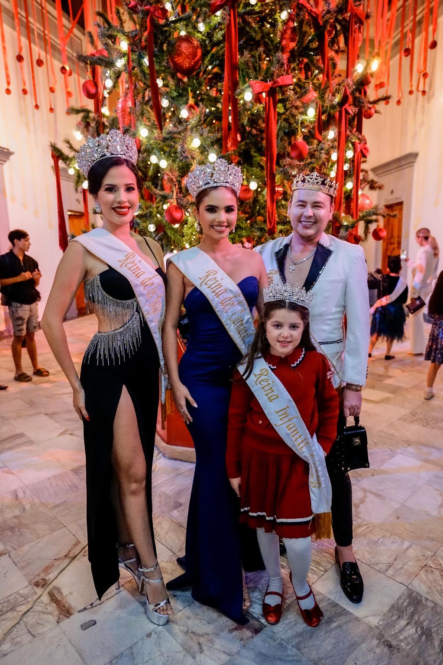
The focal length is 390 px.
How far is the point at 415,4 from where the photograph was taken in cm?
375

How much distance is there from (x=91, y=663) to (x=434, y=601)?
1.23 m

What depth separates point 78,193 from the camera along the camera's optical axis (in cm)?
801

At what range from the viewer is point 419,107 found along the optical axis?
6.49 metres

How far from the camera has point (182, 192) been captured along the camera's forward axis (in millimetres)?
2438

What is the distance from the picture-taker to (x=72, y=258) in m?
1.24

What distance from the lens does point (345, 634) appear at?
52.0 inches

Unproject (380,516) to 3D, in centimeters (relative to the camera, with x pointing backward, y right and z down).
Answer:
(-195, 80, 92)

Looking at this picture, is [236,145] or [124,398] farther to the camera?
[236,145]

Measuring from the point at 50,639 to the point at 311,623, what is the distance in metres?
0.90

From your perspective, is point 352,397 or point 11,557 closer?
point 352,397

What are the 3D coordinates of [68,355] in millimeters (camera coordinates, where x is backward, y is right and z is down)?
(-1244, -484, 71)

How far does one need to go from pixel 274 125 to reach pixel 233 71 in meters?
0.33

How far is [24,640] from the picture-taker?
1.34m

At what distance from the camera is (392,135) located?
7.32 meters

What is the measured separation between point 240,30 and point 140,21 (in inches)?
28.4

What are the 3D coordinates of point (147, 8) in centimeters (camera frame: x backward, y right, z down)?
(-211, -39, -172)

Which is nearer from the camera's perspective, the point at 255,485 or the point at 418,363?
the point at 255,485

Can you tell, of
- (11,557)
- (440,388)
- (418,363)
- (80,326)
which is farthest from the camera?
(80,326)

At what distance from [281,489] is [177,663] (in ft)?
2.10

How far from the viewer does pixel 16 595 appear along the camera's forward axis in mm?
1538

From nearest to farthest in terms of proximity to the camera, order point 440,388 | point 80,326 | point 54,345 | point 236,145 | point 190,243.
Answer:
point 54,345 → point 236,145 → point 190,243 → point 440,388 → point 80,326

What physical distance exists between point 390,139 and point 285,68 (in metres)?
6.26
